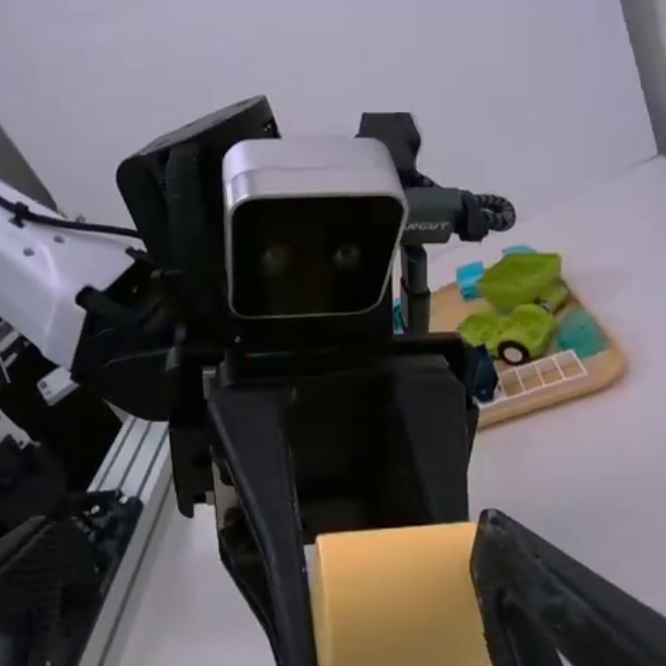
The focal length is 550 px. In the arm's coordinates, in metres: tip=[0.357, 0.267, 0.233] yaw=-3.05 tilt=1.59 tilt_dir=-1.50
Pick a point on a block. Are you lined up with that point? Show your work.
Block: at (400, 605)
Going straight down, the gripper lands at: (309, 604)
Offset right in the picture ≈ 0.015 m
Offset up in the picture ≈ -0.003 m
Picture right, in the arm's axes = (cos(yaw), sin(yaw)) = (cos(-3.05), sin(-3.05)) = (-0.996, -0.091)
Picture up, in the arm's axes = (-sin(yaw), cos(yaw)) = (0.091, -0.996)
Move = offset right × picture right + offset up × picture up = 0.015 × (-0.996, -0.091) + (-0.003) × (0.091, -0.996) = (-0.015, 0.002) m
Target = tip + move = (0.357, 0.267) + (-0.015, 0.002) = (0.342, 0.269) m
Distance to move = √((-0.015)² + 0.002²) = 0.015 m
Lined up (within 0.02 m)? 0.015 < 0.02, so yes
